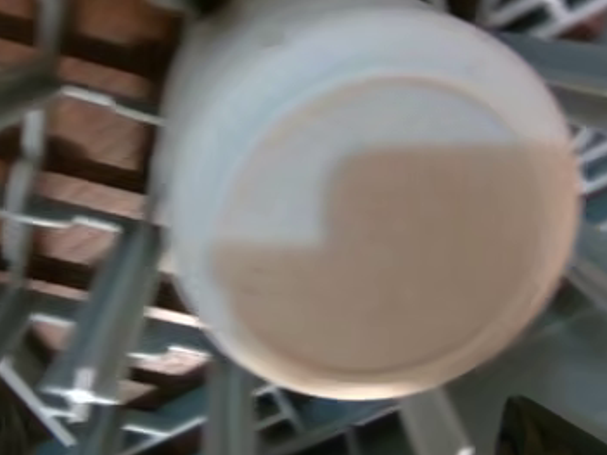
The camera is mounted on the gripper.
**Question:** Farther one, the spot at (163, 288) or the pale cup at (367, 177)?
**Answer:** The spot at (163, 288).

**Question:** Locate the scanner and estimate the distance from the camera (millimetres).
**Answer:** I don't see the scanner anywhere in the frame.

